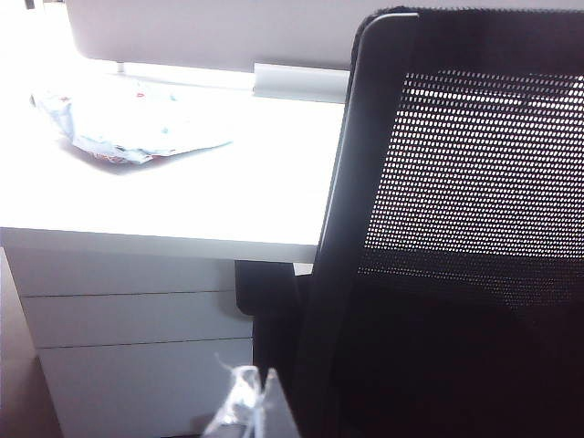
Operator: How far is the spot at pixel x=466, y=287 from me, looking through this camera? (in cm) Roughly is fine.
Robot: Looks like 40 cm.
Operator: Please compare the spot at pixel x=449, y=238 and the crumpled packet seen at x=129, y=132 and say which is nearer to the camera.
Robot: The spot at pixel x=449, y=238, I think.
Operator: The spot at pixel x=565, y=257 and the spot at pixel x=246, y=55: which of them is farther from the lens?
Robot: The spot at pixel x=246, y=55 is farther.
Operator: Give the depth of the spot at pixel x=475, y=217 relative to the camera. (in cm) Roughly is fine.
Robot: Depth: 35 cm.
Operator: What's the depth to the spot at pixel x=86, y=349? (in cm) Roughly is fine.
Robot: Its depth is about 87 cm.
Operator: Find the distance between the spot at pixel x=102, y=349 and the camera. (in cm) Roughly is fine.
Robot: 88 cm or so.
